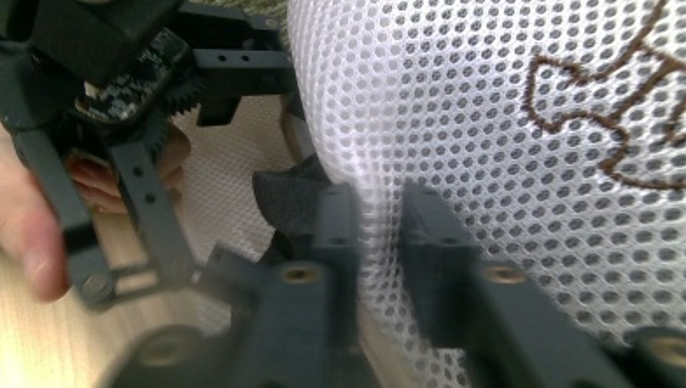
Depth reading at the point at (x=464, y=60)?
4.2 inches
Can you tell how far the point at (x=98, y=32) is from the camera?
3.8 inches
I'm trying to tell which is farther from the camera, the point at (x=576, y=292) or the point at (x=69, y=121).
The point at (x=69, y=121)
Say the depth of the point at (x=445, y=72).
4.3 inches
